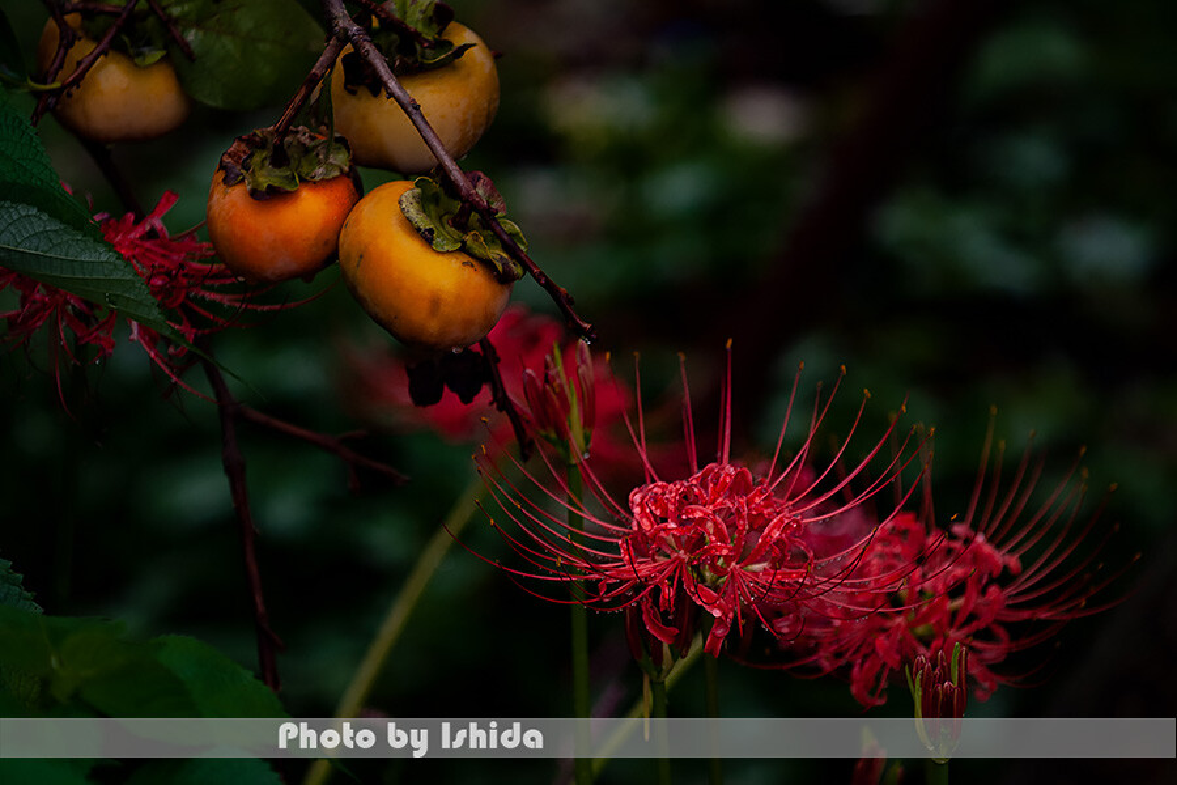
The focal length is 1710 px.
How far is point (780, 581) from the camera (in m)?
0.653
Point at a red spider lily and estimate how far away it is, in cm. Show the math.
Position in the image: (696, 530)
Edges: (515, 550), (908, 463)
Size in the image = √((908 − 515)² + (550 − 463)²) = 403 px
Real size ≈ 15.4 cm
Depth = focal length × real size ÷ size in the image = 1710 × 15.4 ÷ 403 = 65.3 cm
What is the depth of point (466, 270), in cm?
58.5
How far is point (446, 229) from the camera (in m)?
0.586
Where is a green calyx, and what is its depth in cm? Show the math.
Position in the image: (284, 160)
Edges: (220, 166), (351, 153)
Size in the image = √((351 − 220)² + (166 − 153)²) = 132 px
Real size ≈ 4.6 cm
Depth = focal length × real size ÷ size in the image = 1710 × 4.6 ÷ 132 = 59.6 cm
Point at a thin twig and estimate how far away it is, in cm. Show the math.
Position in the image: (243, 522)
Edges: (212, 360), (275, 690)
Size in the image = √((275 − 212)² + (690 − 360)²) = 336 px
Real size ≈ 13.0 cm
Depth = focal length × real size ÷ size in the image = 1710 × 13.0 ÷ 336 = 66.2 cm
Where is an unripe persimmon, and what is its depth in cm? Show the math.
Position in the image: (416, 278)
Edges: (348, 219), (483, 336)
Size in the image = √((483 − 348)² + (336 − 219)²) = 179 px
Real size ≈ 6.1 cm
Depth = focal length × real size ÷ size in the image = 1710 × 6.1 ÷ 179 = 58.3 cm
